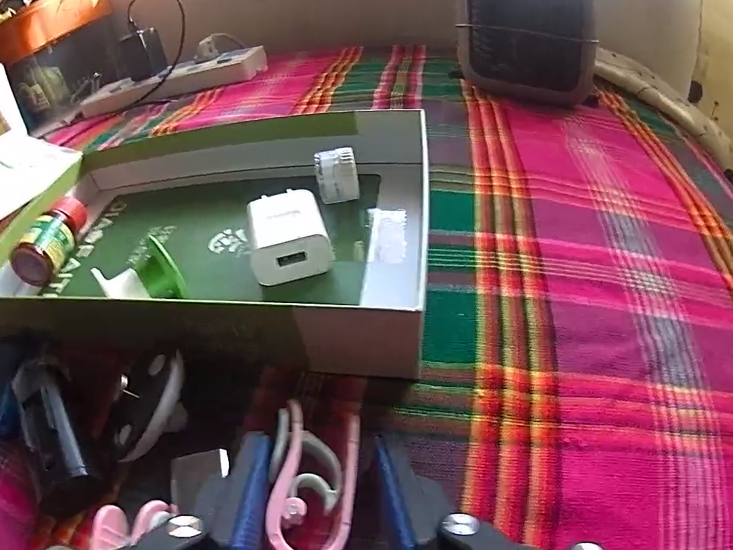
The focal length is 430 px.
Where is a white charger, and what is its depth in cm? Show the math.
Pixel: (290, 245)
Opposite edges: (250, 245), (325, 227)
Apparent span = sqrt((325 - 250)^2 + (245 - 227)^2) = 77 px
Real span: about 3.1 cm
Depth = focal length * real span / apparent span = 430 * 3.1 / 77 = 17.3 cm
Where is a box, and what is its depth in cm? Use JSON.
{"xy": [356, 320], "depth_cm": 12.4}
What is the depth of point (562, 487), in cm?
10.9
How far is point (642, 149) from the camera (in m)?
0.228
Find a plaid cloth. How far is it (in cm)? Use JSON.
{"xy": [630, 383], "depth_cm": 12.5}
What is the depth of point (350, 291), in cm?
17.3
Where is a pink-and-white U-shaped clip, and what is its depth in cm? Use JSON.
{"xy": [286, 508], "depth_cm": 11.2}
